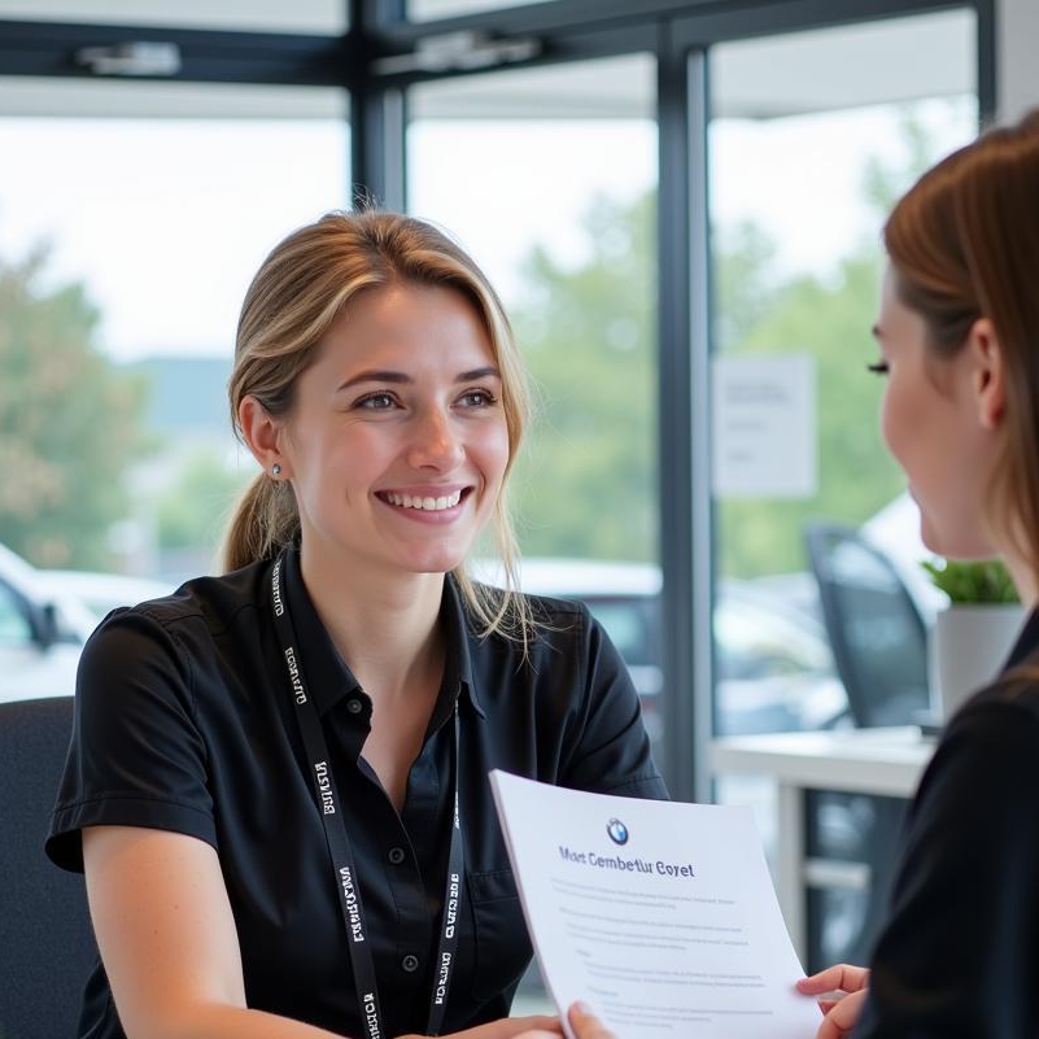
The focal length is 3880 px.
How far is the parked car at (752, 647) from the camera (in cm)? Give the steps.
Endpoints: (521, 562), (842, 719)
Actual size ≈ 36.1 cm
Apparent size = sqrt((842 - 521)^2 + (719 - 562)^2) = 357 px
Depth = focal length * actual size / apparent size = 3880 * 36.1 / 357 = 392.3 cm
